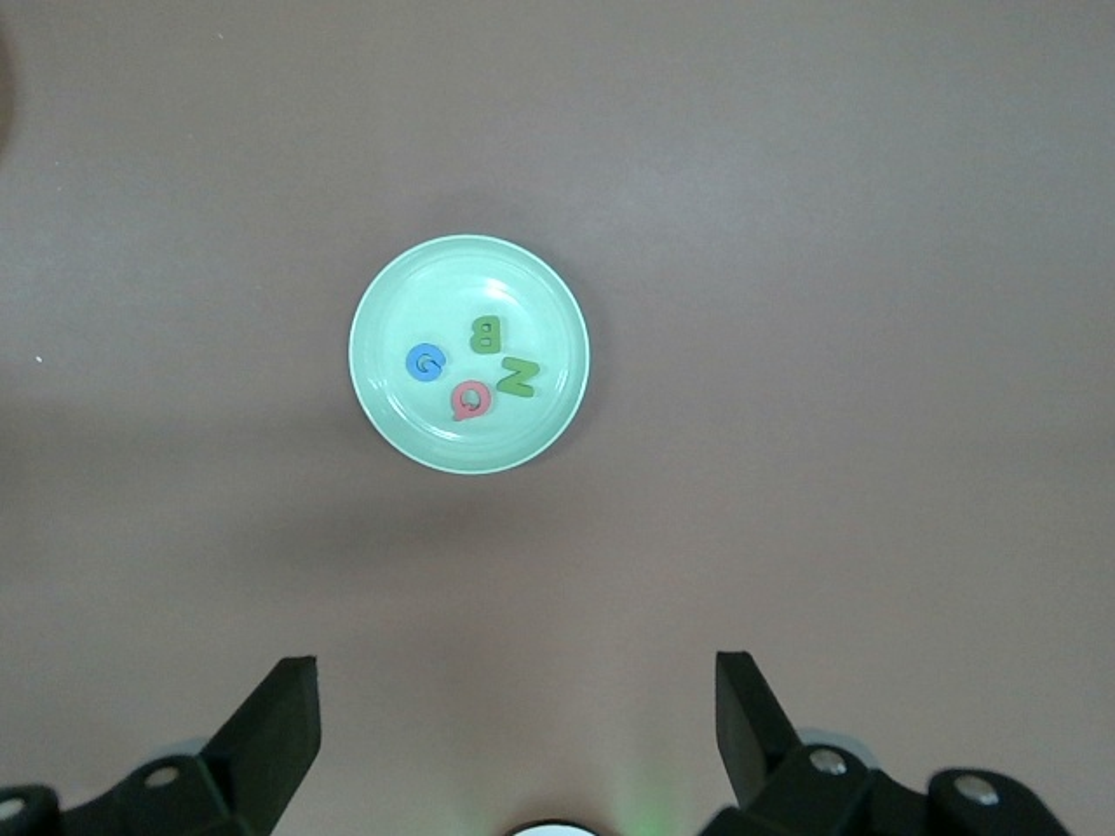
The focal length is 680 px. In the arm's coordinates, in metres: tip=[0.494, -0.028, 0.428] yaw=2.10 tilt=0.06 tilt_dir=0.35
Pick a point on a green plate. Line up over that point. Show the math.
Green plate: pixel (471, 335)
Spot straight below the gripper: (549, 403)
Gap right in the picture ≈ -0.065 m
Gap up in the picture ≈ 0.059 m
Picture right, in the arm's axes = (cos(yaw), sin(yaw)) = (cos(2.10), sin(2.10)) = (-0.505, 0.863)
Picture up, in the arm's axes = (-sin(yaw), cos(yaw)) = (-0.863, -0.505)
Move = gap right · picture right + gap up · picture up = -0.065 · (-0.505, 0.863) + 0.059 · (-0.863, -0.505) = (-0.018, -0.086) m
New position = tip + move = (0.494, -0.028) + (-0.018, -0.086) = (0.476, -0.114) m
Distance to move = √((-0.018)² + (-0.086)²) = 0.088 m
Already lined up (within 0.02 m)? 0.088 ≥ 0.02, so no
